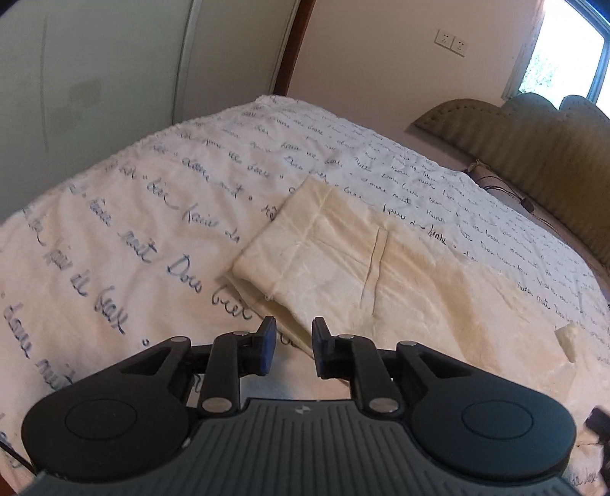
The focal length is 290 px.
The spot at (x=407, y=76) sits 116.4 centimetres from the camera.
Looking through the camera, the wide bed near (x=160, y=214) is about 25.5 centimetres away.
The range from the camera to the double power socket near (x=452, y=40) is 95.8 centimetres.
The estimated distance from the double power socket near (x=452, y=40) to the white bedspread near (x=114, y=244) is 159.2 centimetres.
Measured from the camera, the white bedspread near (x=114, y=244) is 21.0 centimetres away.
